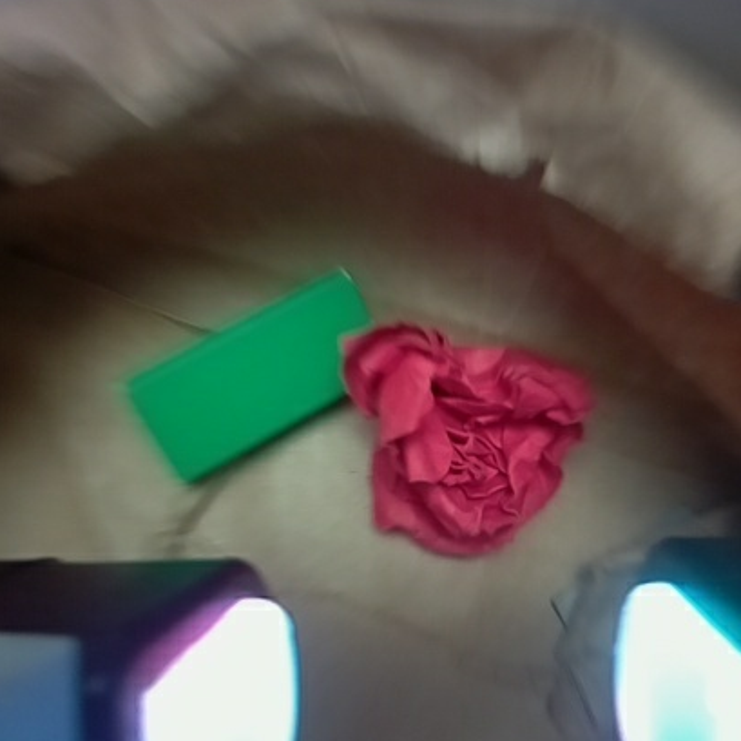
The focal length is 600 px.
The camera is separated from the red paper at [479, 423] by 15.3 cm.
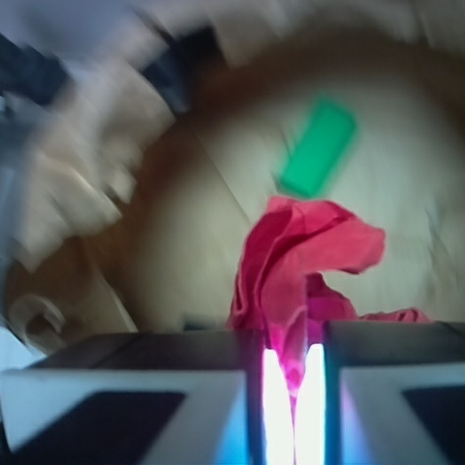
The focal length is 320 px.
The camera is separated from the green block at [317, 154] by 20.6 cm.
